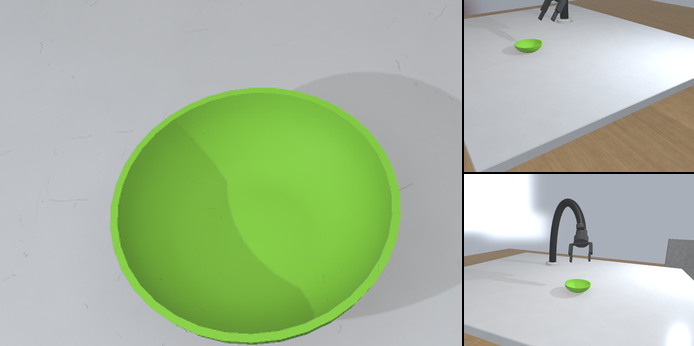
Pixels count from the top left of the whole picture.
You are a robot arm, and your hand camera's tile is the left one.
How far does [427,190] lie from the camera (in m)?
0.286

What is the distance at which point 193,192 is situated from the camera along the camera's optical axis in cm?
29.2

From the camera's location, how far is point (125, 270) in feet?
0.808

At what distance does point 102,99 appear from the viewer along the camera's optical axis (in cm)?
33.7

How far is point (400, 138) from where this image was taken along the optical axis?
302 millimetres

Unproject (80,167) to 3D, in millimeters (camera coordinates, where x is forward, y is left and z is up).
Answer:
(315, 72, 3)

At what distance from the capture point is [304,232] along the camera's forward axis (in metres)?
0.278

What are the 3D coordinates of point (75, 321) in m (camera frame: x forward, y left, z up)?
(0.273, 0.064, -0.061)

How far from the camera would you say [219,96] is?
0.286 metres

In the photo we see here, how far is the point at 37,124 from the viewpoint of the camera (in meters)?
0.333

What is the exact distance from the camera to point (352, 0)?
35.4 cm
